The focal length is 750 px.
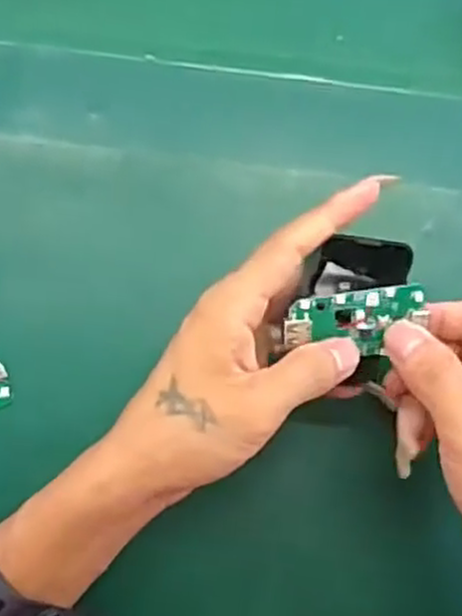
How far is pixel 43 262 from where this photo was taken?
15.34 inches

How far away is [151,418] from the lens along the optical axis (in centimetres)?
30.2

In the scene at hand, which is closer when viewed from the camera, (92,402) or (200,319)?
(200,319)

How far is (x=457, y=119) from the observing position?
436 mm

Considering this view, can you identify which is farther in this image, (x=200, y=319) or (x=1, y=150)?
(x=1, y=150)

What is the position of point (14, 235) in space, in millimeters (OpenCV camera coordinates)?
(-111, -35, 387)

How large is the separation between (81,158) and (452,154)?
0.206 m

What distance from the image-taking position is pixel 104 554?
316 millimetres

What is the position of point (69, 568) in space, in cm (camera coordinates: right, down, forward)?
(-7.1, 11.4, 31.0)

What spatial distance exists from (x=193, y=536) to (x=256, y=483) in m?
0.042

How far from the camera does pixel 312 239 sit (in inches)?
12.45

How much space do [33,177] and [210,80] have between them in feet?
0.353

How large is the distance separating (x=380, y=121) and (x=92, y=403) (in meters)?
0.222

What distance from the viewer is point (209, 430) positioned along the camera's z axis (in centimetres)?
29.8

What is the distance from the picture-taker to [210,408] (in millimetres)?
301

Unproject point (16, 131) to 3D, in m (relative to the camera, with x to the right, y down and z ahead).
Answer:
(-0.110, -0.088, 0.395)

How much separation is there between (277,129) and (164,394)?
0.189m

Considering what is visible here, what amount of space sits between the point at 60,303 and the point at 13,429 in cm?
7.0

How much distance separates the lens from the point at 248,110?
0.424 meters

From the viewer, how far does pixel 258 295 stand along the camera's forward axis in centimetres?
31.4
